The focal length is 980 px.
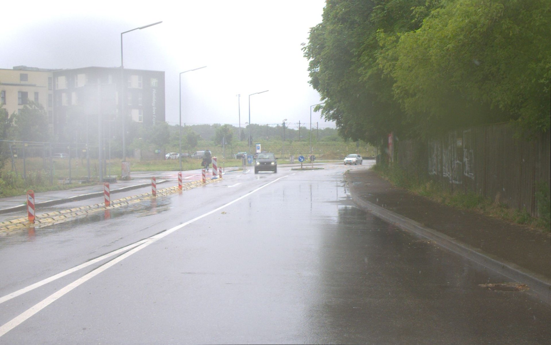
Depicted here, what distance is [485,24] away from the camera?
14.6 meters

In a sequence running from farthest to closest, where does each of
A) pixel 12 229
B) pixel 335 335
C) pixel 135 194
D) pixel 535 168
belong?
1. pixel 135 194
2. pixel 535 168
3. pixel 12 229
4. pixel 335 335

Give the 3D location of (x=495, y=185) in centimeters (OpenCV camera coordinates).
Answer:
(543, 41, 2403)

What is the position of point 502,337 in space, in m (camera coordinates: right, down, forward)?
(1.95, 1.42, 8.38)

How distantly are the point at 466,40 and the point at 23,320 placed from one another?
8.99 metres

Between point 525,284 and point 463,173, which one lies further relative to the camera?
point 463,173

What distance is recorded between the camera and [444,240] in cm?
1732

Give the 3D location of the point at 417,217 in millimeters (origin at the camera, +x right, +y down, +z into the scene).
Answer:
(3138, 1059, 21510)

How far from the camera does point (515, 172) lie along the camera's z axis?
2238cm

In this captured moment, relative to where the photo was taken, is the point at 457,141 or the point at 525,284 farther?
the point at 457,141

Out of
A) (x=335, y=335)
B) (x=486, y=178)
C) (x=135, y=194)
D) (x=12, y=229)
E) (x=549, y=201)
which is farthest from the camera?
(x=135, y=194)

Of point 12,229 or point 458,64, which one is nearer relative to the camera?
point 458,64

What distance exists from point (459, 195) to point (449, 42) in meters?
11.6

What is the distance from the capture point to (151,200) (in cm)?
3335

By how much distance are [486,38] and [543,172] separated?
6298mm

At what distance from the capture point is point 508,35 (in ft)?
49.4

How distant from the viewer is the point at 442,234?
17.8 m

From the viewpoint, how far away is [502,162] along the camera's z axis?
2355 cm

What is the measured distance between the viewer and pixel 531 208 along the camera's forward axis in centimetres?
2104

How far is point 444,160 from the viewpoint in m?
33.1

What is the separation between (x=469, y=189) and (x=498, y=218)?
6402 mm

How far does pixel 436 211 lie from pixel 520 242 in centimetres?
772

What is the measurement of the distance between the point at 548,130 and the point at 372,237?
1954 inches
